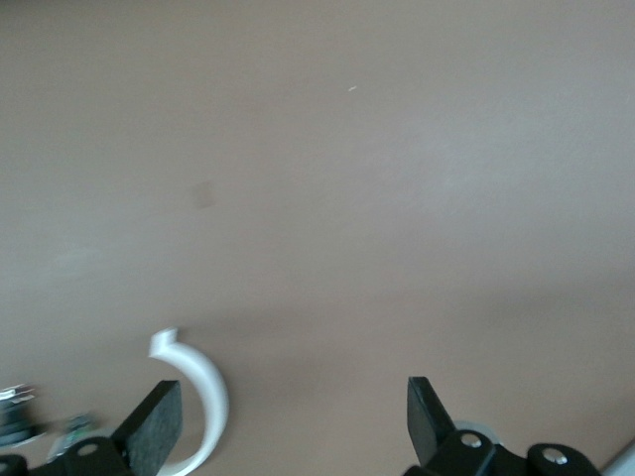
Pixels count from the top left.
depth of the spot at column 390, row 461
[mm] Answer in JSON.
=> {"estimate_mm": 455}
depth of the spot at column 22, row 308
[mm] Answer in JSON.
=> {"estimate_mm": 459}
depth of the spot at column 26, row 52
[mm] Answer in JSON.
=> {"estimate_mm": 455}
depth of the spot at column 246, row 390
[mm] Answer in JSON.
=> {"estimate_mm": 457}
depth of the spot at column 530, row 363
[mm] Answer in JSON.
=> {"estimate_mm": 452}
